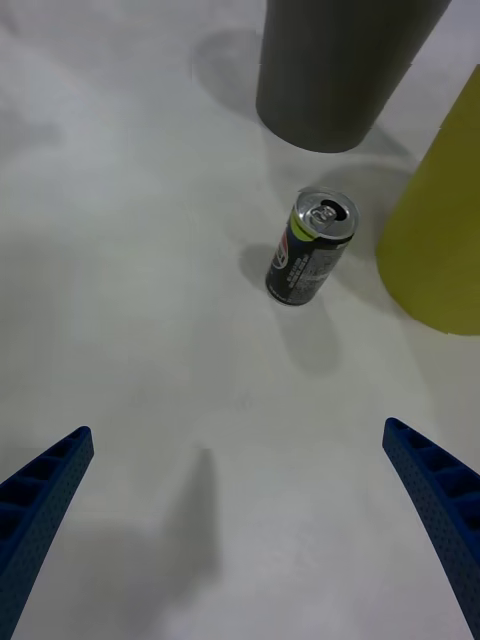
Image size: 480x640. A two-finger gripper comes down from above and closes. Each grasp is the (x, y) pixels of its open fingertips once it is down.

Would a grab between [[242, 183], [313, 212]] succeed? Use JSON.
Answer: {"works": false, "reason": "finger_hits_object"}

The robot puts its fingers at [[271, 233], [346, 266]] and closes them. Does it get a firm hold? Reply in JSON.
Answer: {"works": true}

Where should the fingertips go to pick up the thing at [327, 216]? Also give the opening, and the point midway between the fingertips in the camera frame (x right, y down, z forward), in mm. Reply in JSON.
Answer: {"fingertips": [[274, 216], [353, 259]], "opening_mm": 74, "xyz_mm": [65, -71, 325]}

